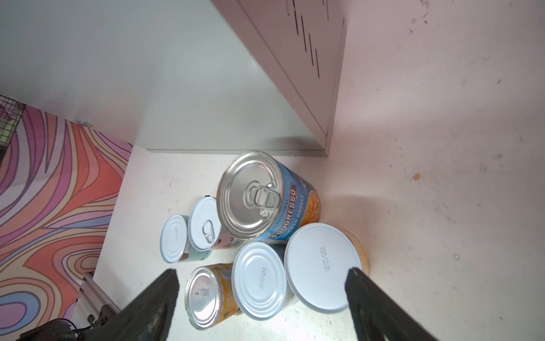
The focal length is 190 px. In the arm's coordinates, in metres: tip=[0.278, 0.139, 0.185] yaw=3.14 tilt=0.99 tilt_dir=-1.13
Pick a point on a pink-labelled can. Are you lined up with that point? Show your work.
Pink-labelled can: at (209, 236)
Where the gripper would land, going straight down: (325, 265)
Error right in the picture ≈ -0.166 m
Error up in the picture ≈ 0.034 m
Picture right, in the arm's axes = (cos(yaw), sin(yaw)) = (cos(3.14), sin(3.14)) = (-1.000, 0.002)
Picture up, in the arm's axes = (-sin(yaw), cos(yaw)) = (-0.002, -1.000)
Move = error right × picture right + error up × picture up = -0.166 × (-1.000, 0.002) + 0.034 × (-0.002, -1.000) = (0.166, -0.034) m
New position = tip + move = (0.278, 0.139) + (0.166, -0.034) = (0.444, 0.105) m
Distance to move = √(0.166² + (-0.034)²) = 0.169 m
Lined up (within 0.02 m)? 0.169 ≥ 0.02, so no
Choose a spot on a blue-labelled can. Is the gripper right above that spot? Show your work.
Blue-labelled can: at (267, 200)
Where the gripper would land, going straight down: (325, 265)
Error right in the picture ≈ -0.033 m
Error up in the picture ≈ 0.055 m
Picture right, in the arm's axes = (cos(yaw), sin(yaw)) = (cos(3.14), sin(3.14)) = (-1.000, 0.002)
Picture up, in the arm's axes = (-sin(yaw), cos(yaw)) = (-0.002, -1.000)
Move = error right × picture right + error up × picture up = -0.033 × (-1.000, 0.002) + 0.055 × (-0.002, -1.000) = (0.033, -0.055) m
New position = tip + move = (0.278, 0.139) + (0.033, -0.055) = (0.311, 0.084) m
Distance to move = √(0.033² + (-0.055)²) = 0.064 m
Lined up (within 0.02 m)? 0.064 ≥ 0.02, so no
